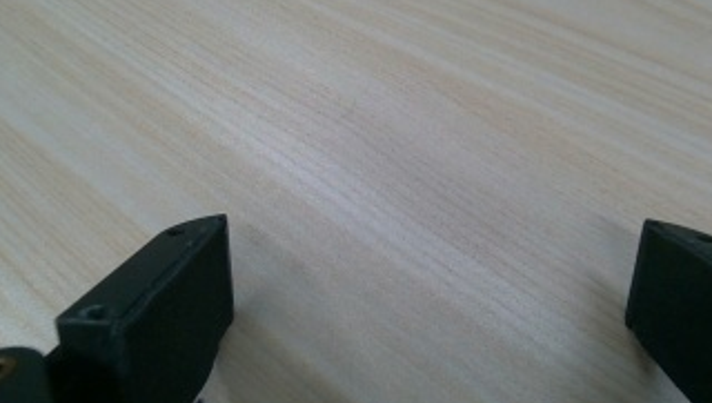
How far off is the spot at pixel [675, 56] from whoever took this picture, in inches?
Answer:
5.3 inches.
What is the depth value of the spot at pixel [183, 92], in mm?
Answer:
136 millimeters.
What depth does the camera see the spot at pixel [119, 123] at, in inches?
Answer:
5.2 inches.
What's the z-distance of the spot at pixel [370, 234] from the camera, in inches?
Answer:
4.4 inches.
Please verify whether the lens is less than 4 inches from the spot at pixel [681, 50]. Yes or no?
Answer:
No.
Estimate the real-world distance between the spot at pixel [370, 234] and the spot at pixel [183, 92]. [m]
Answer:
0.067 meters.
